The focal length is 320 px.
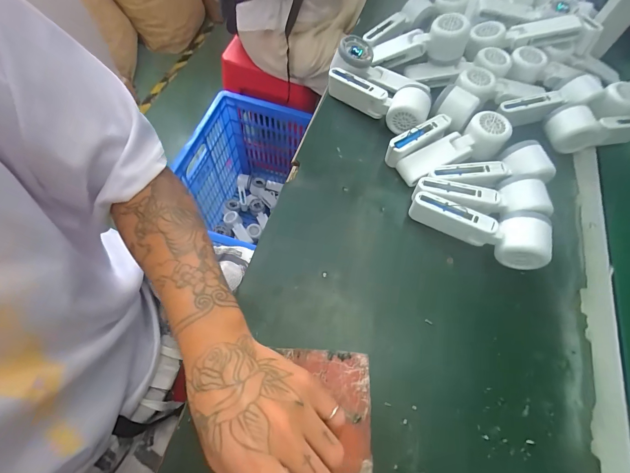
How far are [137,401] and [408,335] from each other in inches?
14.67

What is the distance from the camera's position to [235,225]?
3.881 feet

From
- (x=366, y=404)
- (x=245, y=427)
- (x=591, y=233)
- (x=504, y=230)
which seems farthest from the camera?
(x=591, y=233)

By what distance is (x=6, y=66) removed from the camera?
0.216 meters

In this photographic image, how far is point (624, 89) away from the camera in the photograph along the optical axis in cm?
49.9

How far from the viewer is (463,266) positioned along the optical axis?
40.4 cm

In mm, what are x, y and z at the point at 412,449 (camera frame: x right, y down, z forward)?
(96, 210, 314)

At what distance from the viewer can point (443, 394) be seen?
1.117 ft

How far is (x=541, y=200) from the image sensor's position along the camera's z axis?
387mm

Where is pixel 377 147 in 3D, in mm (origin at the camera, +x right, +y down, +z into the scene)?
(94, -133, 476)

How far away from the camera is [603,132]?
0.482m

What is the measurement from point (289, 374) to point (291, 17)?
0.829m

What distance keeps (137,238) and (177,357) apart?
9.62 inches

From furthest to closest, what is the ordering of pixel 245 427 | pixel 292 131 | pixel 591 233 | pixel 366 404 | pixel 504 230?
pixel 292 131
pixel 591 233
pixel 504 230
pixel 366 404
pixel 245 427

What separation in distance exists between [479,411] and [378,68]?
1.632 ft

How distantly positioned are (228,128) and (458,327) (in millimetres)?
941

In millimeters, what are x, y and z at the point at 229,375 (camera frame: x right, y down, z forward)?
(-65, 105, 239)

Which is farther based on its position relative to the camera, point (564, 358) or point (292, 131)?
point (292, 131)

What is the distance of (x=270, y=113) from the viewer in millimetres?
974

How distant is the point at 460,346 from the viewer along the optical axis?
0.364m

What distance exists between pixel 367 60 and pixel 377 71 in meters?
0.025

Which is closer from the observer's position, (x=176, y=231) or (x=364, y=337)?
(x=176, y=231)

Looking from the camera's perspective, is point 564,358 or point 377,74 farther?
point 377,74
